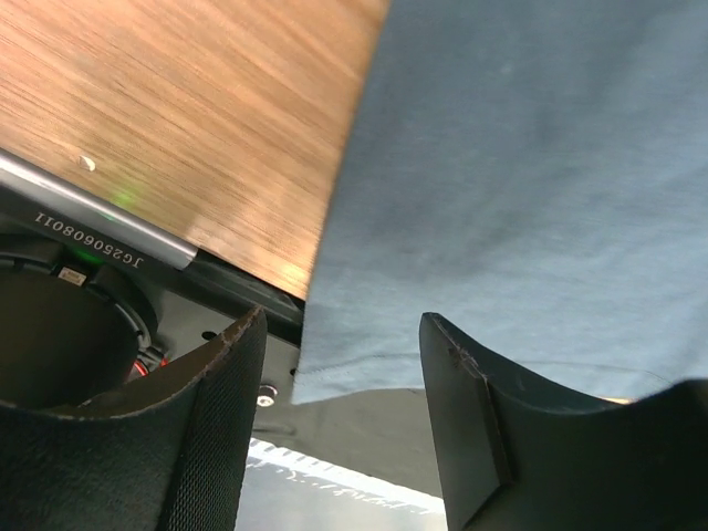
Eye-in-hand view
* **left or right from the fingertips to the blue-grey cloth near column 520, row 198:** Right.
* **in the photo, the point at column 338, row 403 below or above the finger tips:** Below.
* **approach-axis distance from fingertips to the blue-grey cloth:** 2.2 cm.
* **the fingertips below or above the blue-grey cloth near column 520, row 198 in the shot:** Below.
